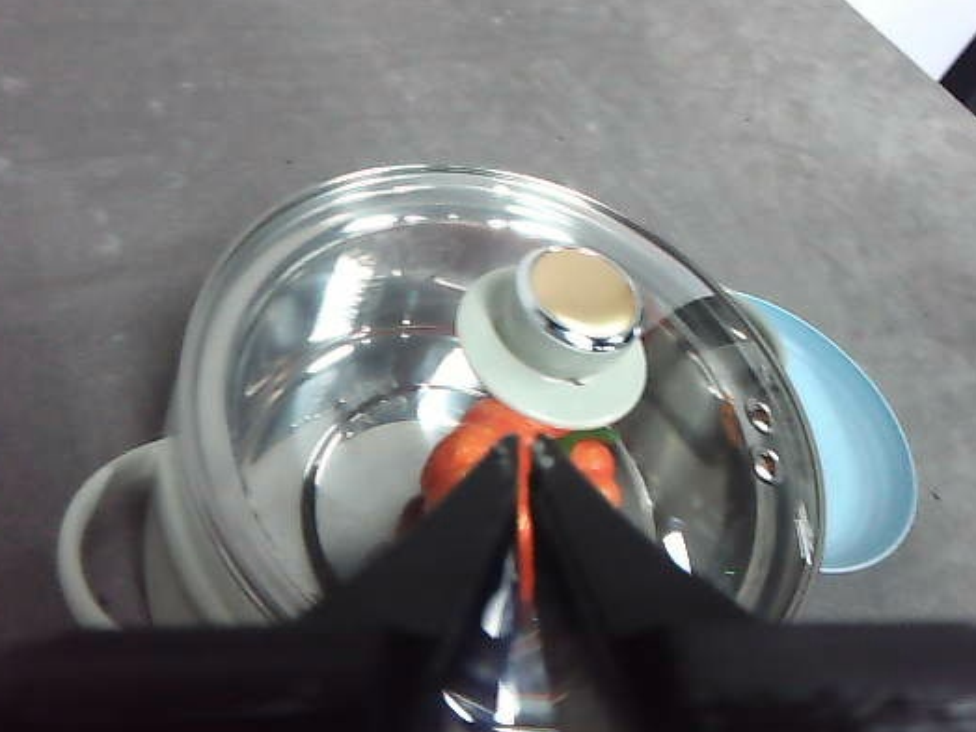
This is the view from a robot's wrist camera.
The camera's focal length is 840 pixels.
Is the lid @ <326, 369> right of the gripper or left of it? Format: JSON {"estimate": "left"}
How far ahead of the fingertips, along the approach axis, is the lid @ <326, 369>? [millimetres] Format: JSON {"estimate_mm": 218}
